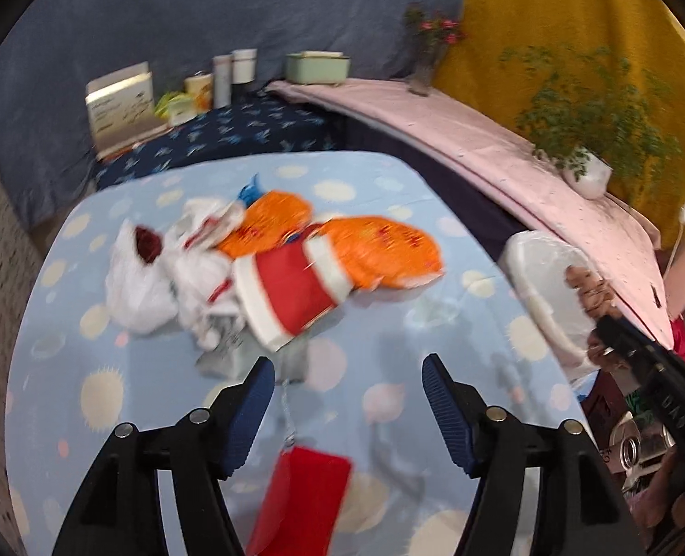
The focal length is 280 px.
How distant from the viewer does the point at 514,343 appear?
0.874 feet

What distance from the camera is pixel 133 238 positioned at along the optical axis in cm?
24.7

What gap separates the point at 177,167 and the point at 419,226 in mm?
500

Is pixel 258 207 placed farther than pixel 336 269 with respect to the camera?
Yes

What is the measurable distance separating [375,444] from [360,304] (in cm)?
13.5

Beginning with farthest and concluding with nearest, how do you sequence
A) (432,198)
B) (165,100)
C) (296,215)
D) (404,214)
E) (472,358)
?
(165,100)
(432,198)
(404,214)
(296,215)
(472,358)

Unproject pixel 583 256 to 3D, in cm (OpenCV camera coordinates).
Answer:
(43.8, -4.2, 37.4)

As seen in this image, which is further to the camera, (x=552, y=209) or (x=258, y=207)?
(x=552, y=209)

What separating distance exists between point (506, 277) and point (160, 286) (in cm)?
41.3

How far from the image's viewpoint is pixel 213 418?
0.070 meters

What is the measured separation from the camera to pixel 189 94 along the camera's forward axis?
25.16 inches

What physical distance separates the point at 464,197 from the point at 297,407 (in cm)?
64.6

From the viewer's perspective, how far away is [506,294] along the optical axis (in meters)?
0.314

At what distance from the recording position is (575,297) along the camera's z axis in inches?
15.82

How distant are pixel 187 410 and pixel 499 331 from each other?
0.317 meters

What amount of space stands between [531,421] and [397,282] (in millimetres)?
201

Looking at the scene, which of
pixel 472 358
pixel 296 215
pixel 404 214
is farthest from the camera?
pixel 404 214

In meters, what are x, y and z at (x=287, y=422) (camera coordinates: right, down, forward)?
(-0.043, 0.112, 0.195)

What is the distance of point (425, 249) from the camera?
29.6 centimetres

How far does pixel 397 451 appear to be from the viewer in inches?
7.41

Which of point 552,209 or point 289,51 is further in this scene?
point 289,51

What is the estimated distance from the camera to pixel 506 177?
1.536ft

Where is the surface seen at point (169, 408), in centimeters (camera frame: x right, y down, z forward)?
(-14.4, 10.6, 18.2)
